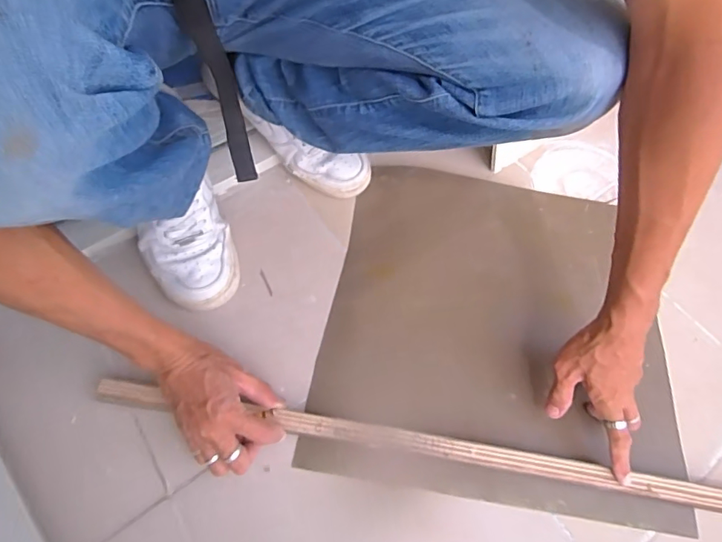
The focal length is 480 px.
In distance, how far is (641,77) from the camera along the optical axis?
0.312 meters

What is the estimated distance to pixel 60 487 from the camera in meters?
0.488

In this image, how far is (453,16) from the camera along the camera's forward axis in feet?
1.138

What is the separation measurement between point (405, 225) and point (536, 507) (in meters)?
0.349

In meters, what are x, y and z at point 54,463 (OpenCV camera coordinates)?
(-0.308, 0.190, 0.498)

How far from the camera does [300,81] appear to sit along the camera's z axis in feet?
1.644

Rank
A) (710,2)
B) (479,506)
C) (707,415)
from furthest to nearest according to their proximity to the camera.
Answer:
(707,415)
(479,506)
(710,2)

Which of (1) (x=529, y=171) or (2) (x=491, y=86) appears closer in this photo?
(2) (x=491, y=86)

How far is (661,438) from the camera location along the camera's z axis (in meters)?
0.548

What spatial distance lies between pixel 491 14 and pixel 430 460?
428 millimetres

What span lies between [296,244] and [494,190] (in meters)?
0.287

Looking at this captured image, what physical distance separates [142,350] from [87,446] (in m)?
0.154

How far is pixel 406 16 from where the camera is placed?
1.202ft

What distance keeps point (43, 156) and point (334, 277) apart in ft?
1.458

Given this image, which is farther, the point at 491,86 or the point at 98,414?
the point at 98,414

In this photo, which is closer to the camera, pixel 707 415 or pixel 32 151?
pixel 32 151

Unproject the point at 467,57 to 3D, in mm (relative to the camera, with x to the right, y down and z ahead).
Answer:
(82, -165, 353)

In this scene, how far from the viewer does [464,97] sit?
37.6 cm

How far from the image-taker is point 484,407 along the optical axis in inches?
21.31

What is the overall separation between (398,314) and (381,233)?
4.58 inches

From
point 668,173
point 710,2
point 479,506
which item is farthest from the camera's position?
point 479,506

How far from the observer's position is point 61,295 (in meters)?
0.372

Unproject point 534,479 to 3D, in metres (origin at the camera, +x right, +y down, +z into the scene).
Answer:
(0.181, 0.215, 0.519)
